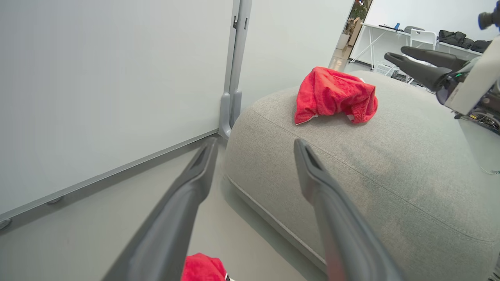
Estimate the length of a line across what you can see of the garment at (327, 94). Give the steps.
True span ≈ 15.6 cm
Opposite edges: (297, 95), (374, 94)
Span in the image = √((374 - 297)² + (95 - 94)²) = 77 px
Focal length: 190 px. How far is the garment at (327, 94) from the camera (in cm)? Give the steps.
Distance = focal length × true span / span in the image = 190 × 15.6 / 77 = 38.5 cm
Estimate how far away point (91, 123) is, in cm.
44.3
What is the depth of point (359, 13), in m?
3.967
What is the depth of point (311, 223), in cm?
39.4
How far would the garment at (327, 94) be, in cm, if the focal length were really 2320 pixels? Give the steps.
Distance = focal length × true span / span in the image = 2320 × 15.6 / 77 = 470.0 cm
